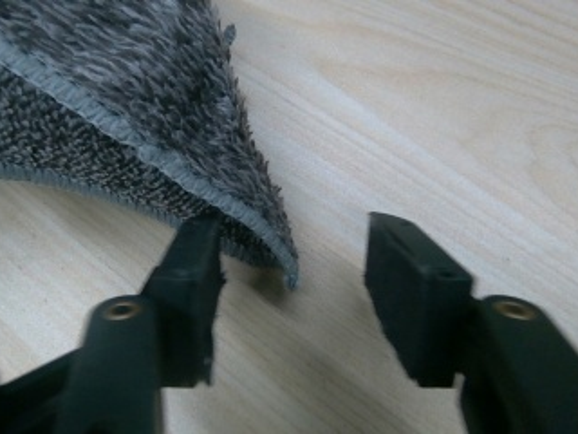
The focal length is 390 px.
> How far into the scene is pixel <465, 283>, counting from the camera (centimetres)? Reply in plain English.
Pixel <465, 283> sits 7.0 centimeters from the camera.
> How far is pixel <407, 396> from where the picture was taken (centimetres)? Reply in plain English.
Pixel <407, 396> has a depth from the camera of 10.8 centimeters.
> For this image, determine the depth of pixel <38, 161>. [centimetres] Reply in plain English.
The camera depth at pixel <38, 161> is 9.5 centimeters.
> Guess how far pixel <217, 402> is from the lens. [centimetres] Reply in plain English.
The z-distance from the camera to pixel <217, 402> is 10.7 centimeters.
